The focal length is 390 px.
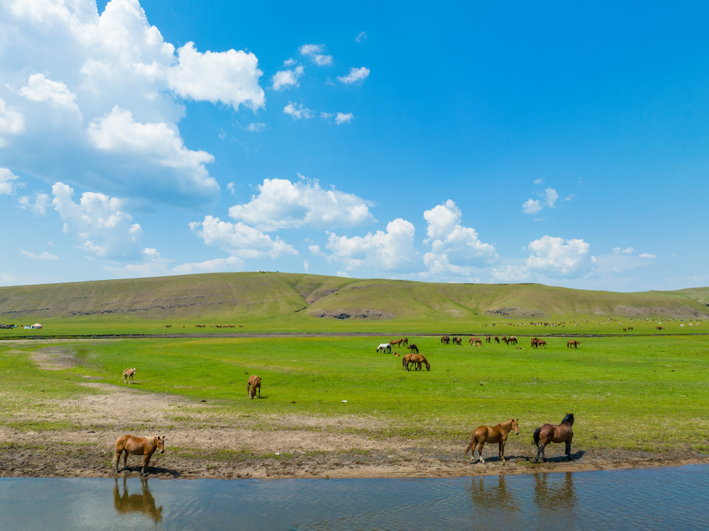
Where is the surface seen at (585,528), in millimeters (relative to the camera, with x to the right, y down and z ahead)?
(6419, 7341, 10846)

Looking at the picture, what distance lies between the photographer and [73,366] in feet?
152

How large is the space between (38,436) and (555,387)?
109 feet

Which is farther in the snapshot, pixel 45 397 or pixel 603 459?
pixel 45 397

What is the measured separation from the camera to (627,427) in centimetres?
1976

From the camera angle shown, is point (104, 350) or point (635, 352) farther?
point (104, 350)

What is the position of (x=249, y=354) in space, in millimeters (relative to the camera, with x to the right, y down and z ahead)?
(-14811, 12742, 56262)

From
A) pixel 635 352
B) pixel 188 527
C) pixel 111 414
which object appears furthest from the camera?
pixel 635 352

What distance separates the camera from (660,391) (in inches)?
1142

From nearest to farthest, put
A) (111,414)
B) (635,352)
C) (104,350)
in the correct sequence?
1. (111,414)
2. (635,352)
3. (104,350)

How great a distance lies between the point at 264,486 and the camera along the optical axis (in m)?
13.9

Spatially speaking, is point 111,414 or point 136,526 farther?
point 111,414

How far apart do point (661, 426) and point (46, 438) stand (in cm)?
3014

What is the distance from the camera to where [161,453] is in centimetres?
1661

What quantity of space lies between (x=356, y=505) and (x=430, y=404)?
14.0 metres

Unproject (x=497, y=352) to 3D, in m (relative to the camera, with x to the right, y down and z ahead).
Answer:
(21.18, 12.98, 57.76)

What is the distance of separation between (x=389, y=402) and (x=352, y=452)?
942 centimetres

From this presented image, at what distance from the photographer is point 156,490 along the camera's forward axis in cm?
1359

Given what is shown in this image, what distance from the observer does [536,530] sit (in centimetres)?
1076

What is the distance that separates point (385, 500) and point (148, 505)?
7428mm

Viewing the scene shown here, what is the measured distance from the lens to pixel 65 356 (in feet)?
185

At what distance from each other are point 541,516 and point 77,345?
3371 inches

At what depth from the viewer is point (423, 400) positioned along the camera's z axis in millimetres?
26624
